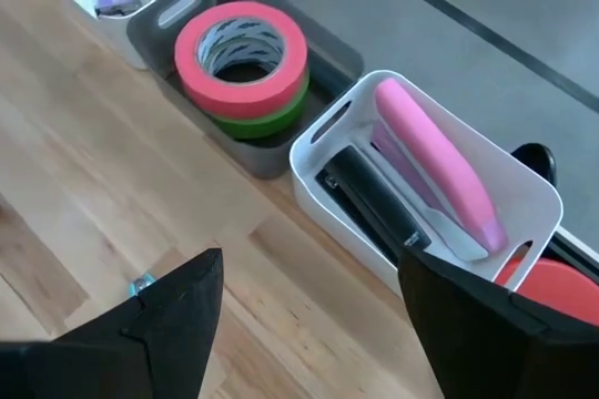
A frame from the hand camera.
Q: Scanning the photo from the right edge inward, does the pink tape roll at <241, 45> show up later than the pink stapler at <437, 155>?
Options: no | yes
A: yes
Q: Which way should I slide the crop box to centre the pink stapler at <437, 155>, right or left?
Options: right | left
A: right
Q: If the black stapler at <371, 200> were slid straight toward the pink tape roll at <241, 45>, would it move left or right across the image?
Options: right | left
A: left
Q: If this photo were flipped upside down, would the pink tape roll at <241, 45> appear below the black stapler at <371, 200>?
Options: no | yes
A: yes
